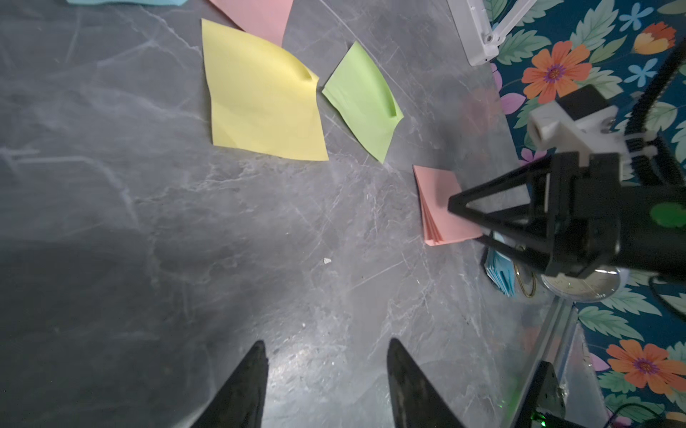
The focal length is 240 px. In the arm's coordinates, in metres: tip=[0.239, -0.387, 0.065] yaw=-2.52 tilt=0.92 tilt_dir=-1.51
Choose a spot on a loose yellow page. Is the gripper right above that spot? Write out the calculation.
Loose yellow page: at (260, 97)
Going straight down, the gripper lands at: (280, 332)
Gap right in the picture ~ -0.025 m
Gap up in the picture ~ 0.131 m
Picture right, in the arm's axes = (cos(yaw), sin(yaw)) = (cos(-2.52), sin(-2.52)) = (-0.813, -0.582)
Picture up, in the arm's axes = (-sin(yaw), cos(yaw)) = (0.582, -0.813)
Move = gap right * picture right + gap up * picture up = -0.025 * (-0.813, -0.582) + 0.131 * (0.582, -0.813) = (0.097, -0.092) m
Goal = tip + move = (0.239, -0.387) + (0.097, -0.092) = (0.336, -0.479) m
Length of the move = sqrt(0.097**2 + (-0.092)**2) = 0.134 m
Lined up (within 0.02 m)? 0.134 >= 0.02, so no
